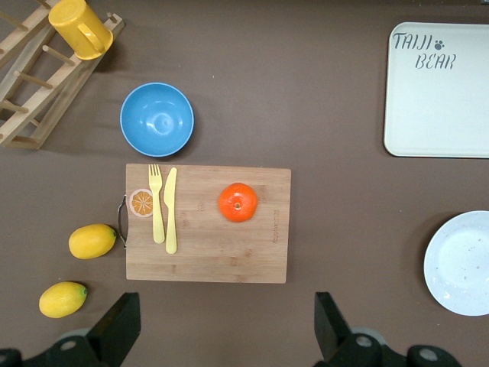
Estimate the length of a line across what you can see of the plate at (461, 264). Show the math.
Real span ≈ 20.4 cm
Opposite edges: (456, 216), (456, 313)
Apparent span = 313 − 216 = 97 px
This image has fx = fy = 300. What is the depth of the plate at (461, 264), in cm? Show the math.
Distance = focal length × real span ÷ apparent span = 300 × 20.4 ÷ 97 = 63.1 cm
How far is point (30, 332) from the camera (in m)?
0.616
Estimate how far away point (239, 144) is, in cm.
60.4
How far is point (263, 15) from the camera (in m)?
0.586
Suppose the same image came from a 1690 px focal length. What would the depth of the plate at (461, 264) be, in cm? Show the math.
Distance = focal length × real span ÷ apparent span = 1690 × 20.4 ÷ 97 = 355.4 cm
